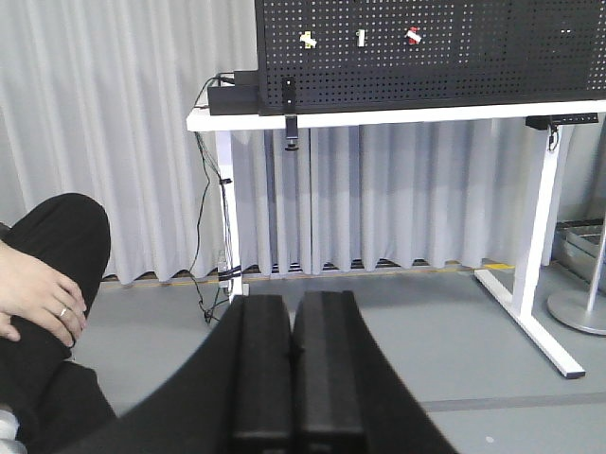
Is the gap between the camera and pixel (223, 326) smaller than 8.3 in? Yes
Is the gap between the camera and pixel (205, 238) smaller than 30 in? No
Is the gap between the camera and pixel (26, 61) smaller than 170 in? Yes
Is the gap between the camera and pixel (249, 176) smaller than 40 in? No
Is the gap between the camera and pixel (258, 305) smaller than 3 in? No
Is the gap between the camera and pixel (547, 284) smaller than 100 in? Yes
